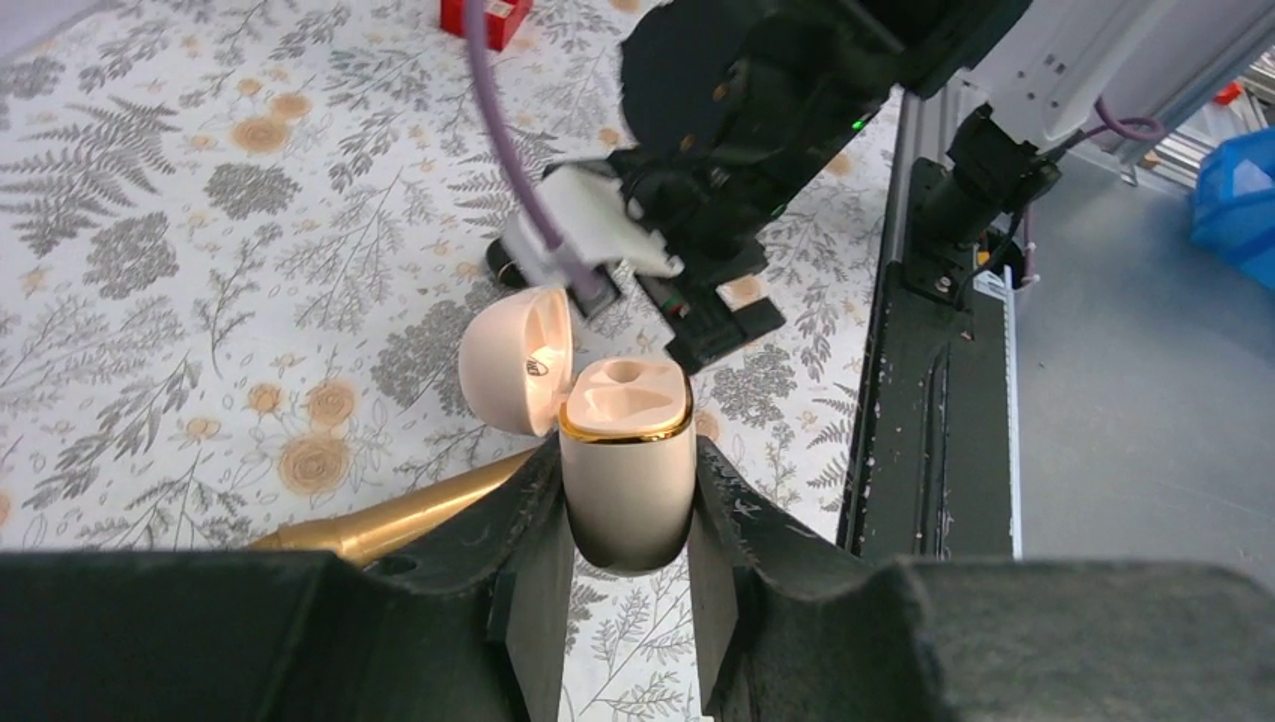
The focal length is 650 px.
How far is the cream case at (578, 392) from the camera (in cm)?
10.7
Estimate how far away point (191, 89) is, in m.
0.51
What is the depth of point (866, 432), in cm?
50.8
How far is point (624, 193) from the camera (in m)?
0.32
